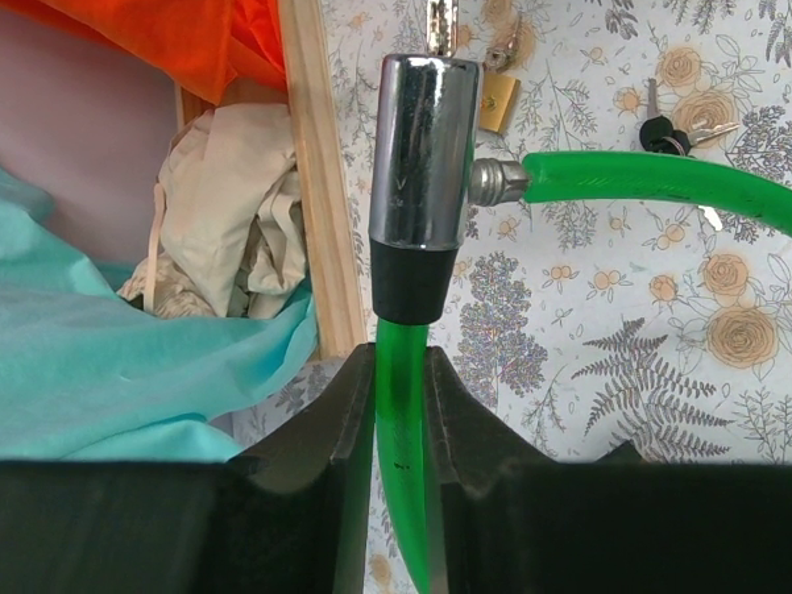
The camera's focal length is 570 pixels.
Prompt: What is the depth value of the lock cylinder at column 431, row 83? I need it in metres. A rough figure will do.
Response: 0.11 metres

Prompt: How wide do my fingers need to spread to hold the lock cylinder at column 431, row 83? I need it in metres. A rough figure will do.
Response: 0.02 metres

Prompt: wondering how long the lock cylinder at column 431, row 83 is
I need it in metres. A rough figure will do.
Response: 0.06 metres

